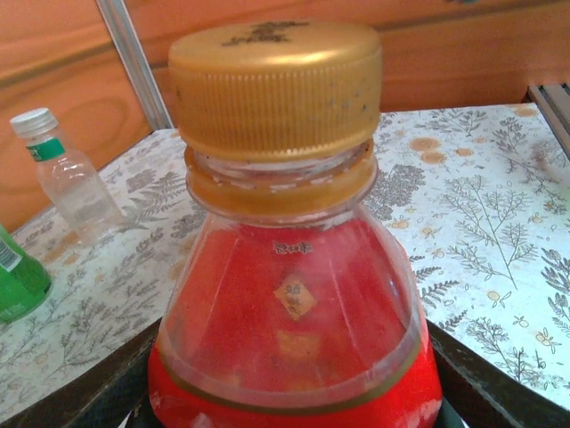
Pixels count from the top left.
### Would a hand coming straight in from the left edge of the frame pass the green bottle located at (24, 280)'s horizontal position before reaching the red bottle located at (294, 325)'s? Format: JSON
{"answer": "yes"}

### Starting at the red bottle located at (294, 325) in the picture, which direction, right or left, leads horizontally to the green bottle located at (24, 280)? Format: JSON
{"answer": "left"}

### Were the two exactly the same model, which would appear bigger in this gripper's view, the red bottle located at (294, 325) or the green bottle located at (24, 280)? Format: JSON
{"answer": "the red bottle"}

